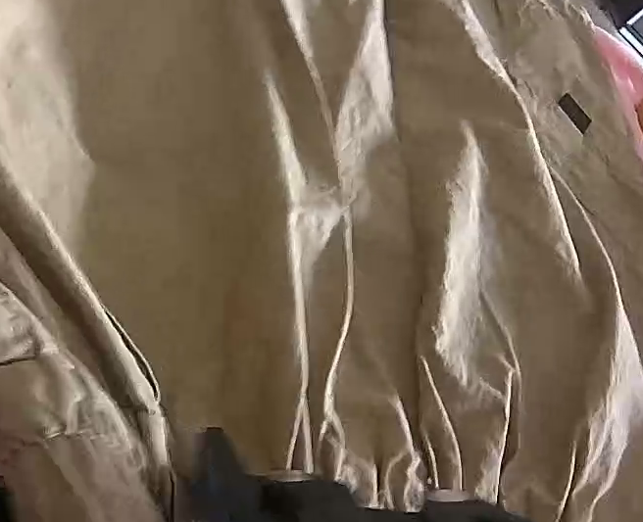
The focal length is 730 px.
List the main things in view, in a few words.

Wrinkled beige cloth, small dark patch, something pink at the edge, dark shape at the bottom

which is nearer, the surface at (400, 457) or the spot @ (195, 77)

The surface at (400, 457).

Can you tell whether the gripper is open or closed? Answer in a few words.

No, it's not clear

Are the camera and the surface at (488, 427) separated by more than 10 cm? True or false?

True.

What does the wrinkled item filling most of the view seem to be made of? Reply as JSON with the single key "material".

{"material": "fabric"}

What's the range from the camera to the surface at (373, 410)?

About 18.0 cm.

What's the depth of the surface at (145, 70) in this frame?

About 20.4 cm.

